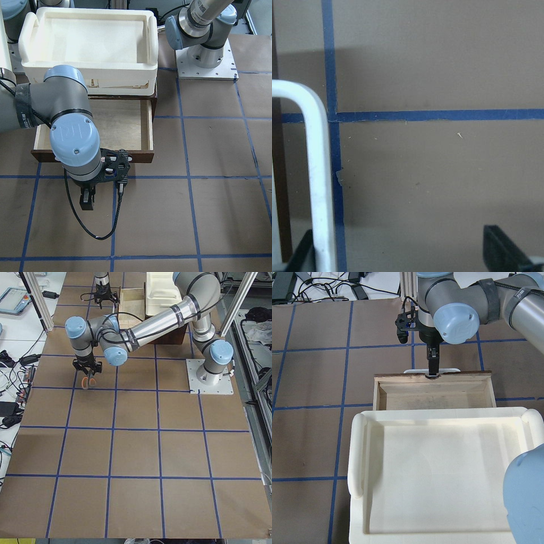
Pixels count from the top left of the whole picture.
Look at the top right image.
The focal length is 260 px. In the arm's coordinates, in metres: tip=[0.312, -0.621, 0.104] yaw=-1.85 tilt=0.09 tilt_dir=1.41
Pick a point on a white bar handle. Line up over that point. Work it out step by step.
White bar handle: pixel (319, 169)
Where the gripper would land: (404, 183)
Error right in the picture ≈ -0.037 m
Error up in the picture ≈ 0.048 m
Picture right, in the arm's axes = (cos(yaw), sin(yaw)) = (cos(-1.85), sin(-1.85)) = (-0.276, -0.961)
Picture up, in the arm's axes = (-sin(yaw), cos(yaw)) = (0.961, -0.276)
Move = error right * picture right + error up * picture up = -0.037 * (-0.276, -0.961) + 0.048 * (0.961, -0.276) = (0.056, 0.022) m
Target = tip + move = (0.312, -0.621) + (0.056, 0.022) = (0.368, -0.599) m
Length of the move = sqrt(0.056^2 + 0.022^2) = 0.060 m
Lined up before the move (within 0.02 m)? 0.060 >= 0.02, so no
